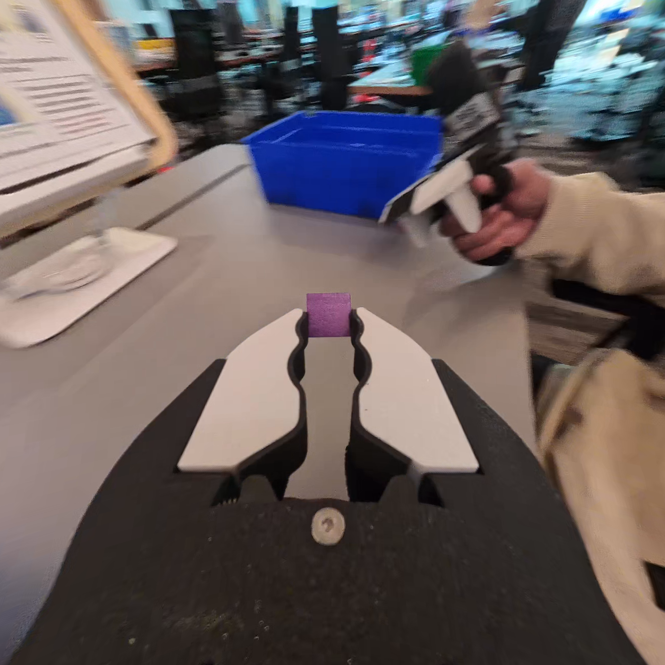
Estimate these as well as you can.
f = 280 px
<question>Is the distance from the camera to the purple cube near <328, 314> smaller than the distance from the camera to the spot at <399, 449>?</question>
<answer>no</answer>
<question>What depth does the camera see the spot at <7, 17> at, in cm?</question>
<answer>around 26.0 centimeters</answer>
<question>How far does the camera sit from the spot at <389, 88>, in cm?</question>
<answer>around 140.2 centimeters</answer>
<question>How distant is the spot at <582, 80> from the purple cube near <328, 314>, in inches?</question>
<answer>around 266.2 inches</answer>
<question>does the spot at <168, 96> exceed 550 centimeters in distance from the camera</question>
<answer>no</answer>
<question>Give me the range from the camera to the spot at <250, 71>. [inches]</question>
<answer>around 145.5 inches</answer>
